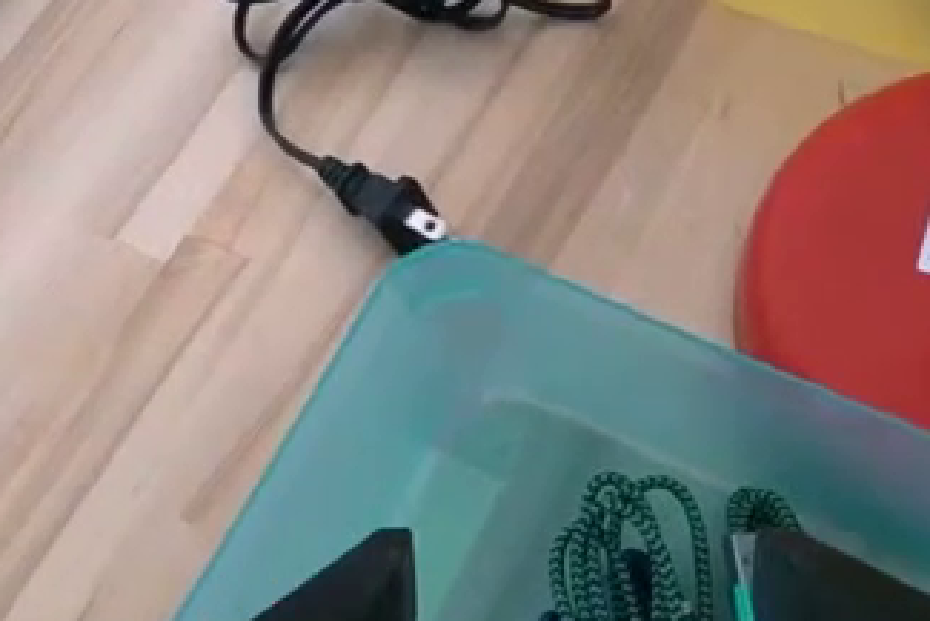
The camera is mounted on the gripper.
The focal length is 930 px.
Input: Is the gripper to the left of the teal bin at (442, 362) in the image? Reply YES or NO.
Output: NO
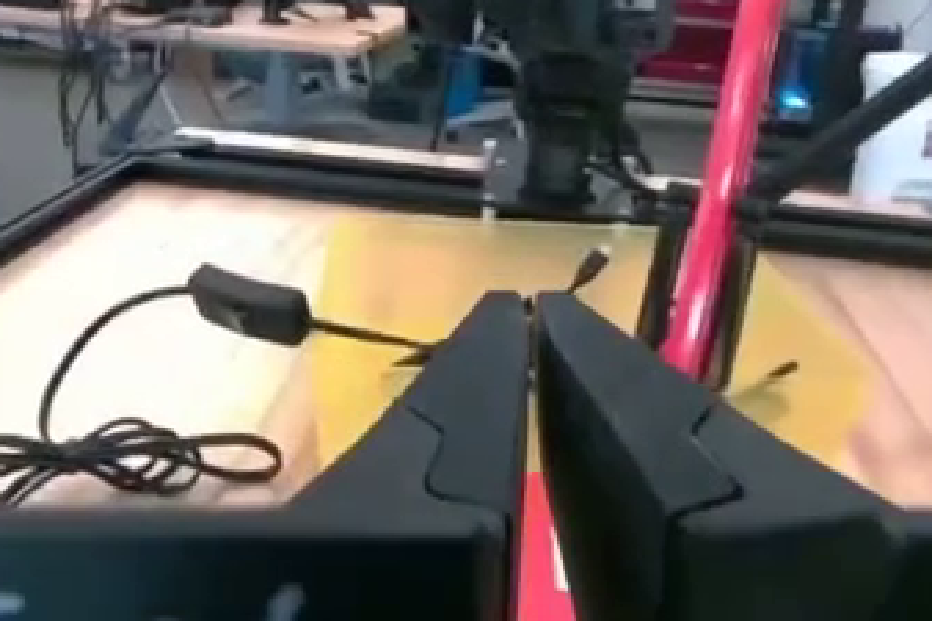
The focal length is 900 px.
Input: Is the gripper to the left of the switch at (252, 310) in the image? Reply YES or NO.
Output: NO
